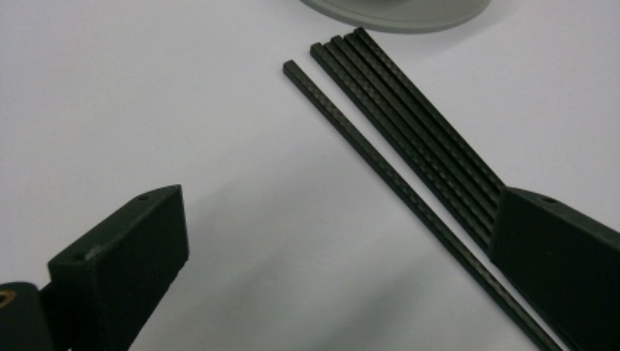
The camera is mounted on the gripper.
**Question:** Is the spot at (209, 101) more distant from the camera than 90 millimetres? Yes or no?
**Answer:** Yes.

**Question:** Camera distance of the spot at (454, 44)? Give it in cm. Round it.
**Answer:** 19 centimetres.

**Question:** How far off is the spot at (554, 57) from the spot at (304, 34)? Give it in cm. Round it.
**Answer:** 15 centimetres.

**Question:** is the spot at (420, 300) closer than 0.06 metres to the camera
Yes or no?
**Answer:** No.

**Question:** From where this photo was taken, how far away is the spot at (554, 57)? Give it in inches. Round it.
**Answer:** 7 inches.

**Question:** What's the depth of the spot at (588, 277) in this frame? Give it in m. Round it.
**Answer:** 0.06 metres.

